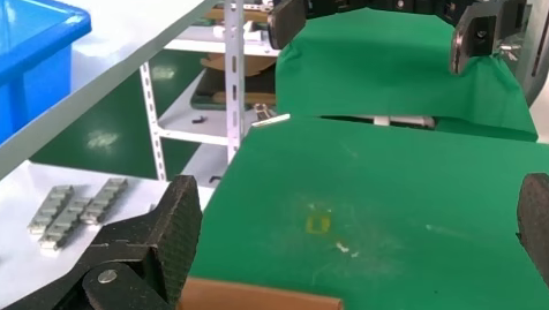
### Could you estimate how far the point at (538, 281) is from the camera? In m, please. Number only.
0.597

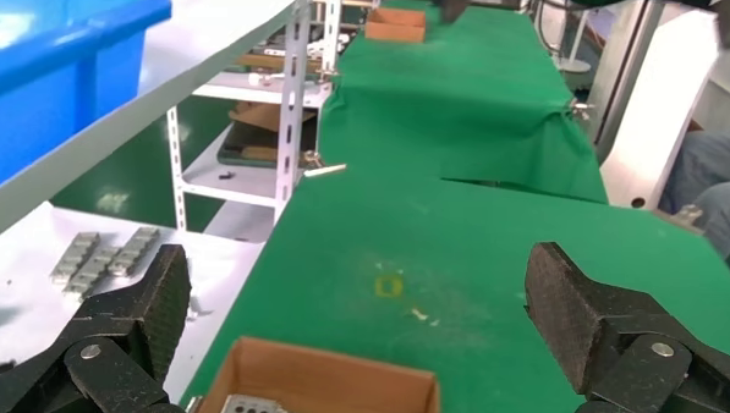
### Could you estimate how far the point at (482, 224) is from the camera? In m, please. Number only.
0.787

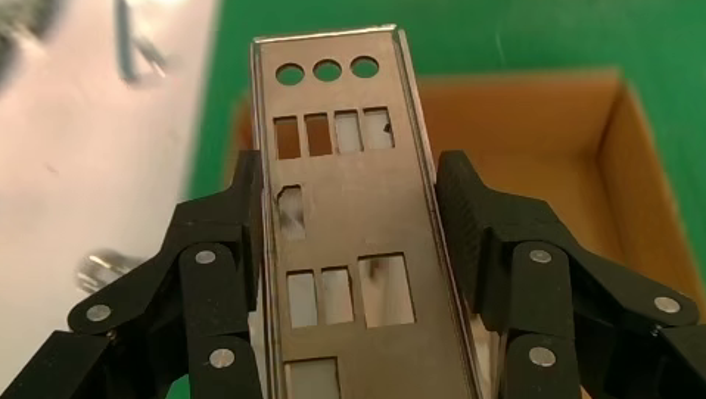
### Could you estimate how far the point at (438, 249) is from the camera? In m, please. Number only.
0.159

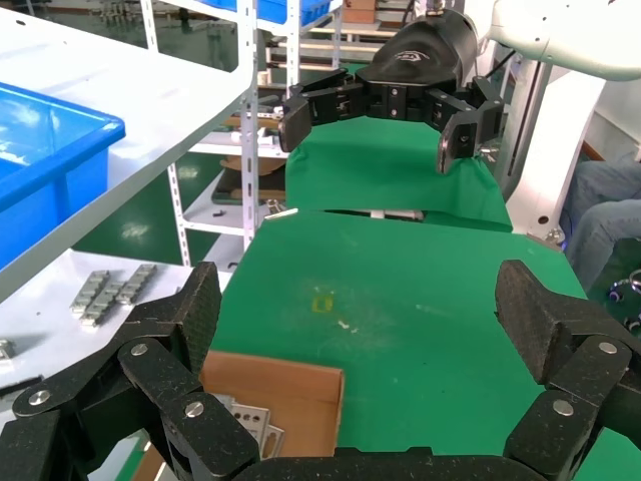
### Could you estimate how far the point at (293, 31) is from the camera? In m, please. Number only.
1.327

